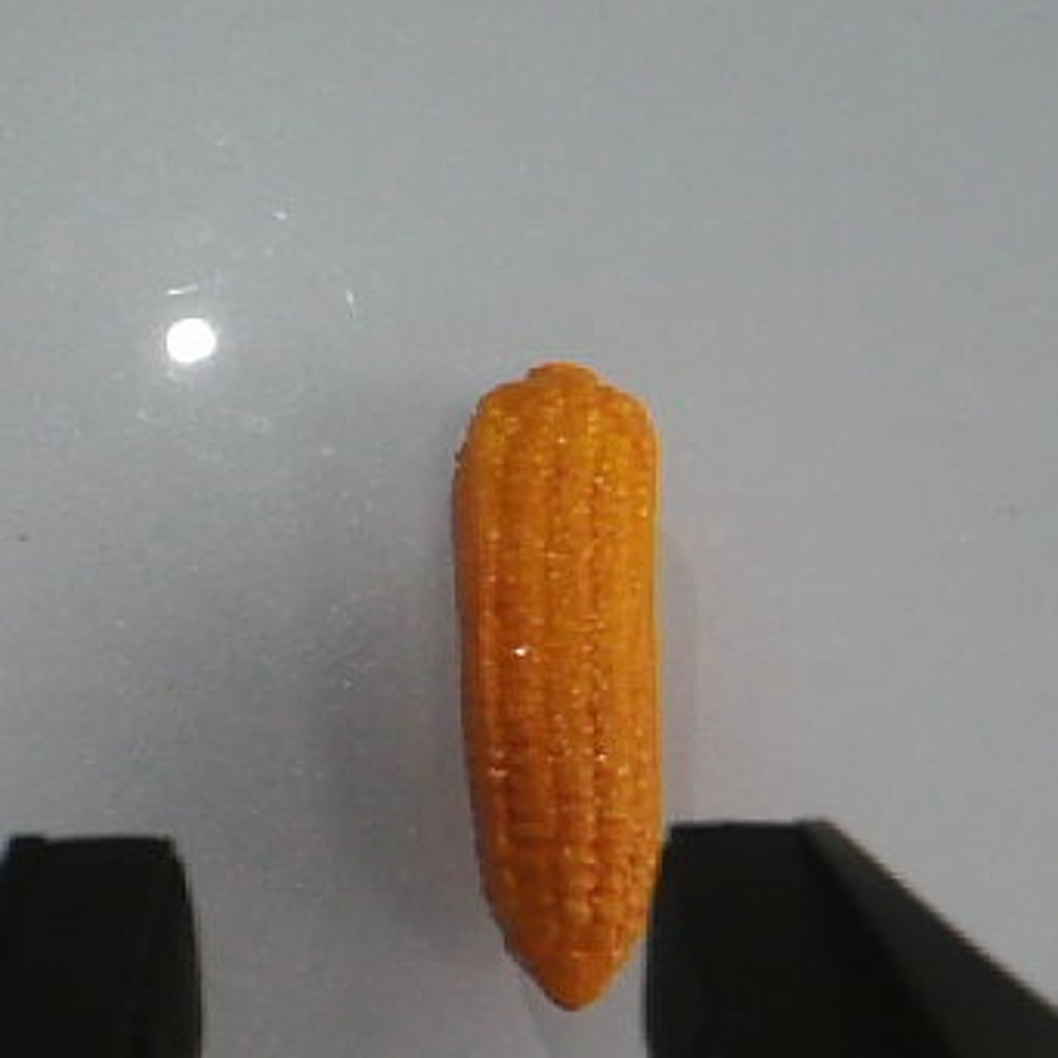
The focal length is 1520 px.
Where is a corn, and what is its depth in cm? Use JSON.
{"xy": [558, 459], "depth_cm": 32.8}
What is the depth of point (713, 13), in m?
0.425
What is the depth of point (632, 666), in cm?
31.6
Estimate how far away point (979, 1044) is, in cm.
8.4
